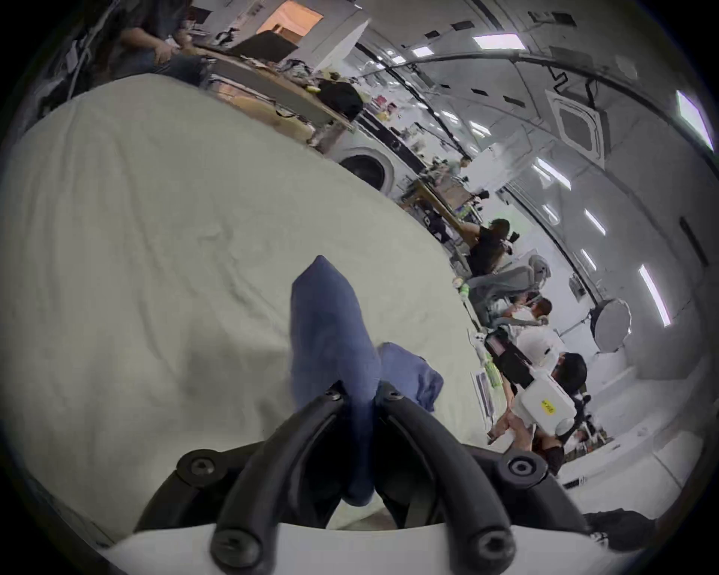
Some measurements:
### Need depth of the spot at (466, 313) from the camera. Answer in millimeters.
937 mm, roughly.

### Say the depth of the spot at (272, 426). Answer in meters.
0.193 m.

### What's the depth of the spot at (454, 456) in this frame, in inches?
2.0 in.

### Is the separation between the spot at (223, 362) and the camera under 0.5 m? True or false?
True

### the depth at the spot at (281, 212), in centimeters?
Maybe 40.1 cm.

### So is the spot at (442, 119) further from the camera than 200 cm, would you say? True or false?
True

